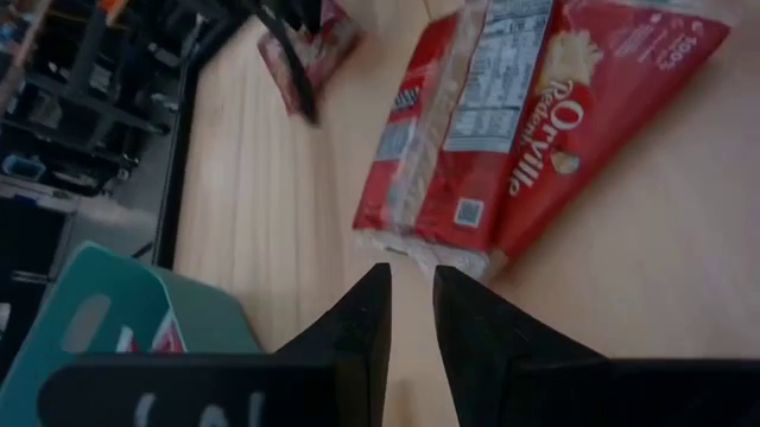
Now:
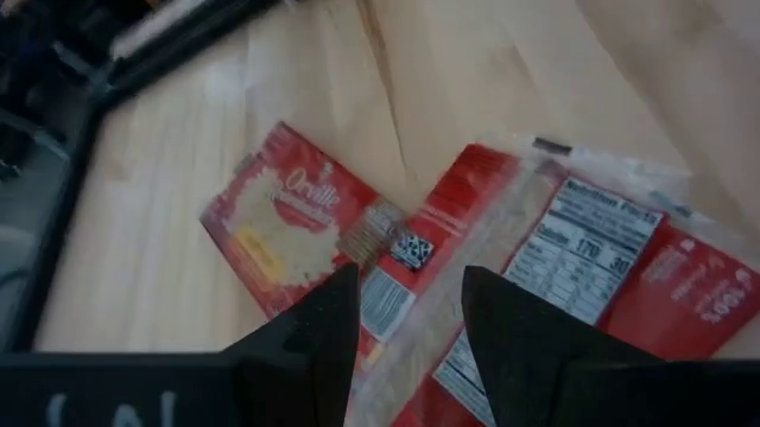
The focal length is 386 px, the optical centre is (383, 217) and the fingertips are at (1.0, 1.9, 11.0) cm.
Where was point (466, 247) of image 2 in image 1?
[440, 76]
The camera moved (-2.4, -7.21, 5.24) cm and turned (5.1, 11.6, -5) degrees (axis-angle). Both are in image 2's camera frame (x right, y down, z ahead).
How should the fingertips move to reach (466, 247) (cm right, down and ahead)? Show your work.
Same point in image 1: (440, 76)
Lens distortion: small
Corrected for the turn = (440, 76) rotated by (-5.1, -11.6, 5) degrees = (371, 117)
Parallax in y = 117 - 247 = -130 px
Pixels from centre = 117 - 217 = -100 px
Depth = (focal length · move down - pixels from centre · move ahead) / parallax = (386 · (-7.21) - (-100) · 5.24) / (-130) = (-2783.06 - (-524)) / (-130) = -2259.06 / (-130) = 17.4 cm
Right of the camera = (x - centre x) · depth / focal length = (466 - 383) · 17.4 / 386 = 3.7 cm
Down from the camera = (y - centre y) · depth / focal length = (247 - 217) · 17.4 / 386 = 1.4 cm
Offset = (right, down, depth) - fingertips = (3.7, 1.4, 17.4) - (1.0, 1.9, 11.0) = (2.7, -0.5, 6.4) cm
Is that point where the fingertips would close? no
